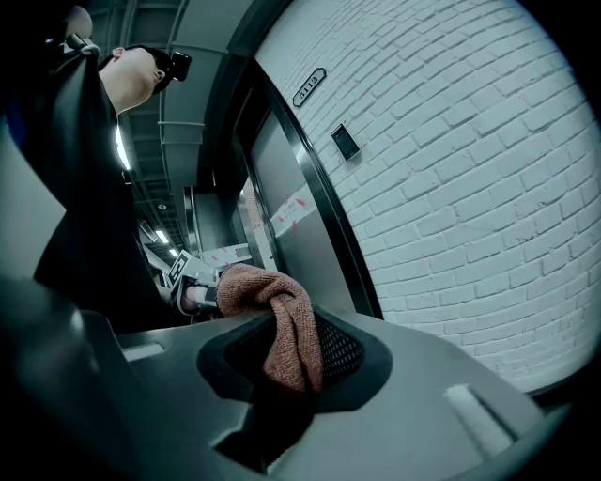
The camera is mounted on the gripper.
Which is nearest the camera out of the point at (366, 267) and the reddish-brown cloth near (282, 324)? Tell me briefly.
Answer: The reddish-brown cloth near (282, 324), it seems.
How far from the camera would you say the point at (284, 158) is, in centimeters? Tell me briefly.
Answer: Estimated at 111.5 centimetres.
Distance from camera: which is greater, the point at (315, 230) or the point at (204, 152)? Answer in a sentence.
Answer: That would be the point at (204, 152).
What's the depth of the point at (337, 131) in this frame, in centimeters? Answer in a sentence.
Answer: It's 48.8 centimetres away.
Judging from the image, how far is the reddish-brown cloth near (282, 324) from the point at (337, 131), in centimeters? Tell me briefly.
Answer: Best guess: 65.7 centimetres.
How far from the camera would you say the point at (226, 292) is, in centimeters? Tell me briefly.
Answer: Maybe 9.4 centimetres.
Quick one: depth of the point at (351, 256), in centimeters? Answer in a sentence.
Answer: The camera is 53.3 centimetres from the point at (351, 256).
